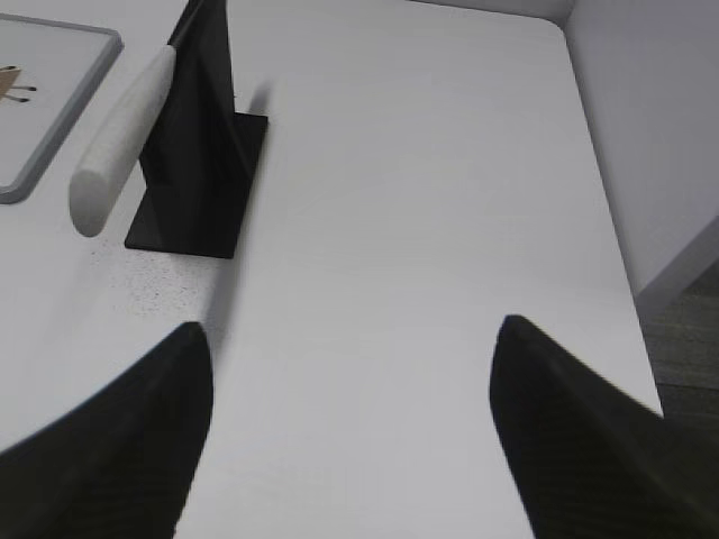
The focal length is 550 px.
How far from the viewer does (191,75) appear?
0.354 metres

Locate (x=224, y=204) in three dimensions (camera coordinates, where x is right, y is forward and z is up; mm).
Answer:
(-108, 433, 34)

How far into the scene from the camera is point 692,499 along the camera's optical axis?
6.0 cm

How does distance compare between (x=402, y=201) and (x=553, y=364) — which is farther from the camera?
(x=402, y=201)

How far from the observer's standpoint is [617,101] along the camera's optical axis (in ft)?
1.666

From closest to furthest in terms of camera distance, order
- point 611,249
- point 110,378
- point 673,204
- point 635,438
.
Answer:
point 635,438 → point 110,378 → point 673,204 → point 611,249

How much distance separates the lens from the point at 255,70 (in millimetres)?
543

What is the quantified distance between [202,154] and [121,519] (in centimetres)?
35.1

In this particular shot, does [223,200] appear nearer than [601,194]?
Yes

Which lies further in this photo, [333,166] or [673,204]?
[333,166]

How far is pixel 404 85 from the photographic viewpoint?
1.804ft

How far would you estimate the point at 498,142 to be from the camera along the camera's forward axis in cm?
51.4

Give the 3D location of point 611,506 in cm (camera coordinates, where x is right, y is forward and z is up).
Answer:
(3.2, 7.1, -3.3)

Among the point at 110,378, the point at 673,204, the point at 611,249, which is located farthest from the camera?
the point at 611,249

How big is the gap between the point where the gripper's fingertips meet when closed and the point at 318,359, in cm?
25.4

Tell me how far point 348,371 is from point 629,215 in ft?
0.895

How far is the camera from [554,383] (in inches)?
3.56

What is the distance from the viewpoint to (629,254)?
45.3cm

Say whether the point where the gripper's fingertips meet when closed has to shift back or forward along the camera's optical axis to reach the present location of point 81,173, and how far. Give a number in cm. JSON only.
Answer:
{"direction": "forward", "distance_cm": 13.3}

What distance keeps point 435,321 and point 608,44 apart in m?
0.348

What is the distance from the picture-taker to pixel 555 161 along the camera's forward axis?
506 millimetres

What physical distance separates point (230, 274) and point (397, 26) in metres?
0.360

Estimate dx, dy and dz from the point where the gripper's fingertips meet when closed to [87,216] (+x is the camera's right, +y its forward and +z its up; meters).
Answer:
(-0.126, 0.136, 0.041)

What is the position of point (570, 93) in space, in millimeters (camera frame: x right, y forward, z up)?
(212, 566, 158)

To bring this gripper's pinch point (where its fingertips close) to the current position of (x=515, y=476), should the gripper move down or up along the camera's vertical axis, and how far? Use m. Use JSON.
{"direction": "down", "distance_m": 0.020}

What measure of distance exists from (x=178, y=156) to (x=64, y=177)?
15.1 centimetres

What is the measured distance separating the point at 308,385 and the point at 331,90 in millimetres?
300
